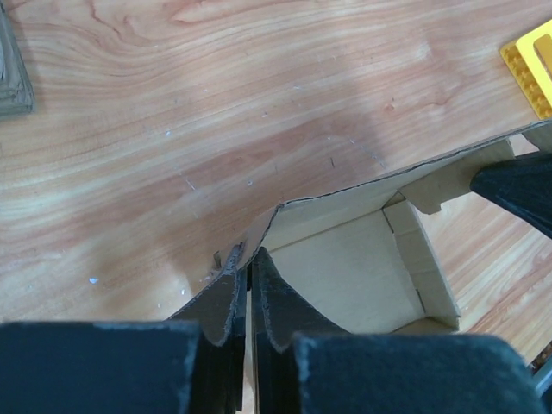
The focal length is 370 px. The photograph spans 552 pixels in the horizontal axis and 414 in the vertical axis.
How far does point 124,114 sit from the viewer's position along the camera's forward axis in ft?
0.65

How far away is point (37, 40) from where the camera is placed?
0.595 feet

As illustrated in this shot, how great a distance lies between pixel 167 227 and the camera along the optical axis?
0.20m

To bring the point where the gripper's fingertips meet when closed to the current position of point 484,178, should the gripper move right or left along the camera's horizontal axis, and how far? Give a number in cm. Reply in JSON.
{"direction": "right", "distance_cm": 10.8}

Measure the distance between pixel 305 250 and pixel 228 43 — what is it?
0.454 feet

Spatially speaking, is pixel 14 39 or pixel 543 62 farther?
pixel 543 62

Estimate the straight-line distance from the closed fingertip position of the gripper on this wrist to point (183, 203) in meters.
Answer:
0.08

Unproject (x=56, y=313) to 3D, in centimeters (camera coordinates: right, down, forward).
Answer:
(-10.9, 5.3, 17.6)

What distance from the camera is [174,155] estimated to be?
0.21 m

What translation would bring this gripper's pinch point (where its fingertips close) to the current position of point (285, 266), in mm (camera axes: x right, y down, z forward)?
(16, 18, 84)

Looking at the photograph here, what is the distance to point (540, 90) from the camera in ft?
1.21

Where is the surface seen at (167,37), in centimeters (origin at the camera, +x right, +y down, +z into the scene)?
(-6.3, -9.8, 21.3)

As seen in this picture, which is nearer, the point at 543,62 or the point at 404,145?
the point at 404,145

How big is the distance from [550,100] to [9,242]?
1.478ft

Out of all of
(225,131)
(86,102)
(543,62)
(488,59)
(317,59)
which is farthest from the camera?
(543,62)

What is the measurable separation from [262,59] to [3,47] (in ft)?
0.47

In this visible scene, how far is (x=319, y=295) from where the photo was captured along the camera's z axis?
24.1 cm

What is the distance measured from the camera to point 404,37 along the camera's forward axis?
304 millimetres

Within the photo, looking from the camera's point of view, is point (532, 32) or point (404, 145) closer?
point (404, 145)

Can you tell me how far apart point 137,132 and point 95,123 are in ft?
0.07

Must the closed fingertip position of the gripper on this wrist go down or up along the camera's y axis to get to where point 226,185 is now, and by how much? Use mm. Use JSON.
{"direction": "up", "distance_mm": 31}

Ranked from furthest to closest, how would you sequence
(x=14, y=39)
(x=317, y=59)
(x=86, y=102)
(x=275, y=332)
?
(x=317, y=59) > (x=86, y=102) > (x=14, y=39) > (x=275, y=332)

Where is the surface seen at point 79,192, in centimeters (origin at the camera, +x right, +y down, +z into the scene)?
(-10.1, -0.7, 18.5)

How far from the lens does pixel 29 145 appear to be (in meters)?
0.18

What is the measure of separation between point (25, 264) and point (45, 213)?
0.085 feet

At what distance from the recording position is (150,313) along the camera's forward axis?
0.648ft

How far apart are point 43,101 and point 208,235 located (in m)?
0.11
